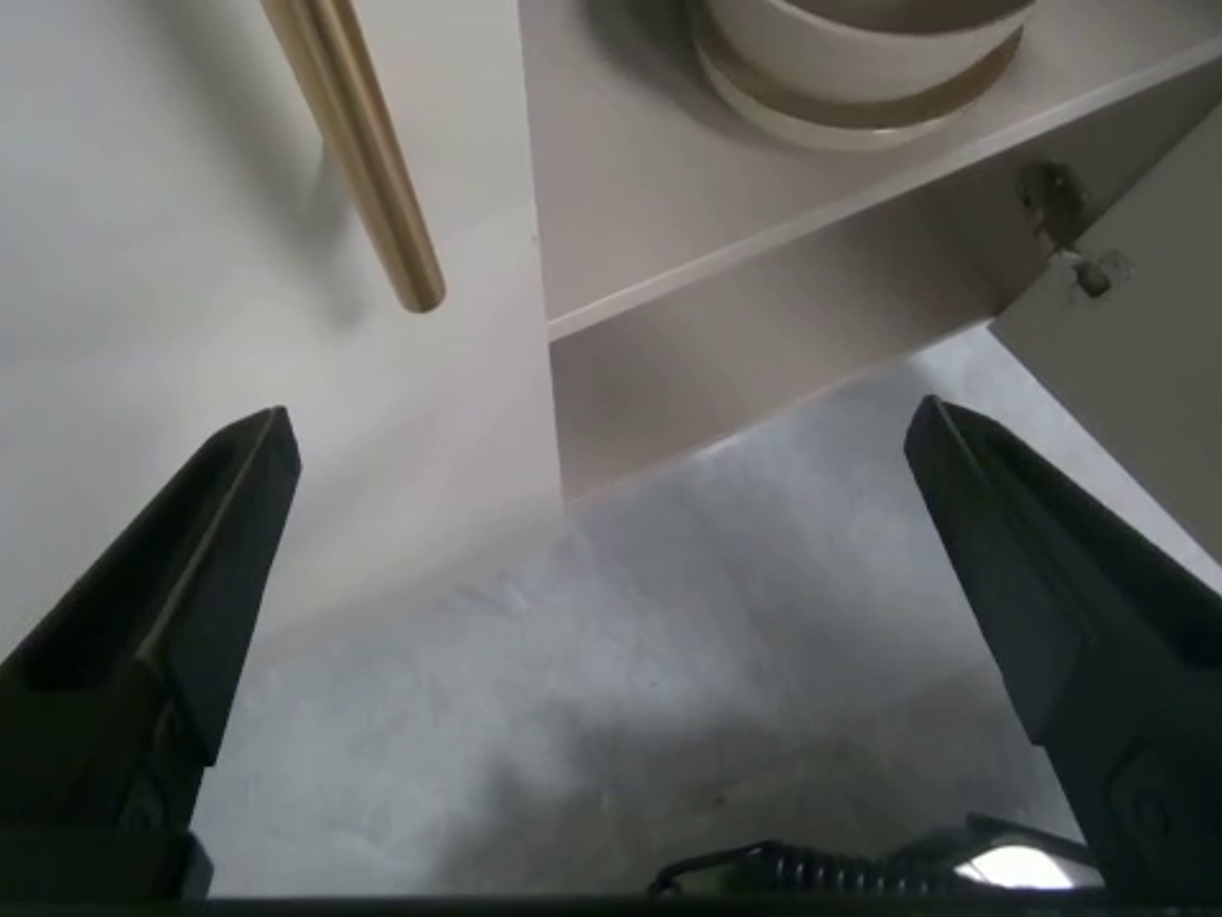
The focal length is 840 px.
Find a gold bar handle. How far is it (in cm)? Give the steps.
Pixel: (357, 154)
Endpoints: (331, 162), (396, 133)
Size in the image = √((396 - 331)² + (162 - 133)²) = 71 px
Actual size ≈ 1.2 cm
Depth = focal length · actual size / size in the image = 840 · 1.2 / 71 = 14.2 cm
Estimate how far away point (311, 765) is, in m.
0.66
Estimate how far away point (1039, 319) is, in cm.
55.9
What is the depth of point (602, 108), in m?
0.35
